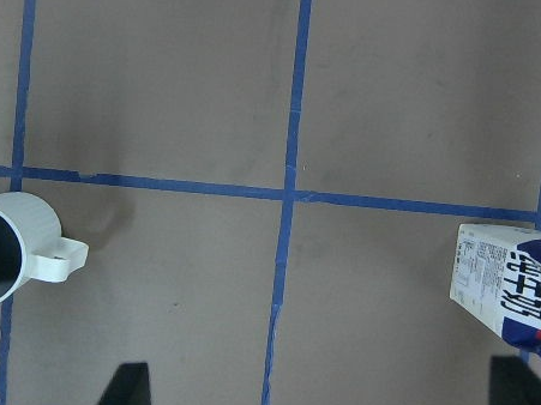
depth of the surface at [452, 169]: 512 mm
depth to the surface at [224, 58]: 494 mm
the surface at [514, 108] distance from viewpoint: 507 mm
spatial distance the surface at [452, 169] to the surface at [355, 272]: 131 mm
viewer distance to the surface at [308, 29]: 493 mm
